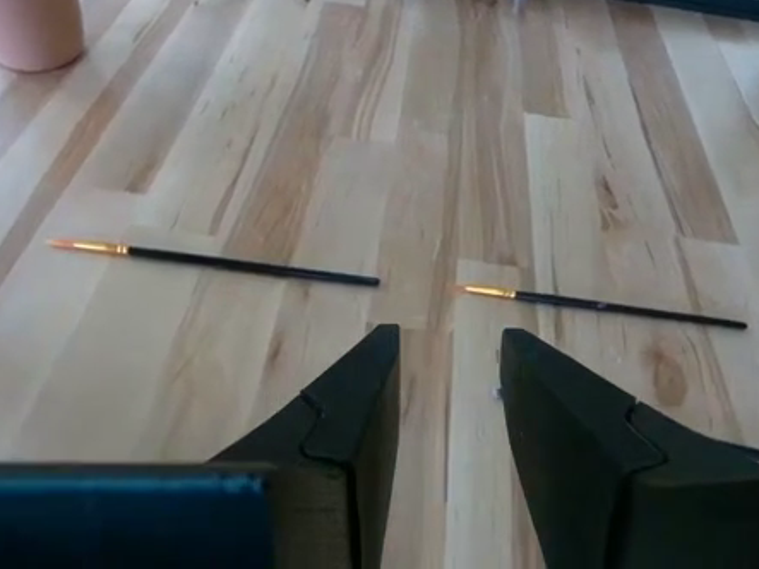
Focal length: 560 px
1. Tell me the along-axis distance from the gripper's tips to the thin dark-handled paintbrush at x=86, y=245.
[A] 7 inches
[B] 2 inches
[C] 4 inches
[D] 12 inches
A
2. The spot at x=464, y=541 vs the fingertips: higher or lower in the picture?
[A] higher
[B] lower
B
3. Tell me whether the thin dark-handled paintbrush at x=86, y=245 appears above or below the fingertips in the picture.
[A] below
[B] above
B
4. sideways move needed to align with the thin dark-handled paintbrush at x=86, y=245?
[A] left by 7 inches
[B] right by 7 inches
A
